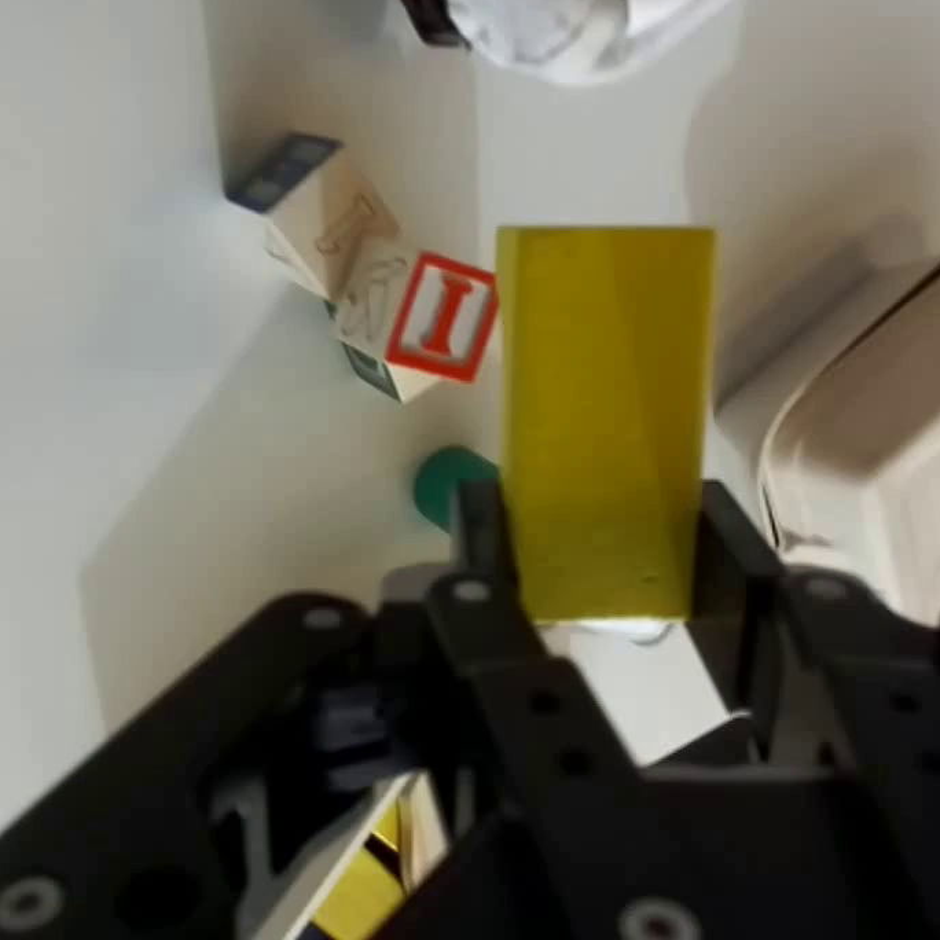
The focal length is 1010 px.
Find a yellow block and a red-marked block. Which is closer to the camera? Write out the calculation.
Yellow block: at (608, 375), depth ≈ 14.5 cm
Red-marked block: at (415, 309), depth ≈ 25.5 cm
Depths: 14.5 < 25.5
Answer: yellow block
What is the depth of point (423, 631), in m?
0.13
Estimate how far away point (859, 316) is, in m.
0.39
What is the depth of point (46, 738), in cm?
31.2
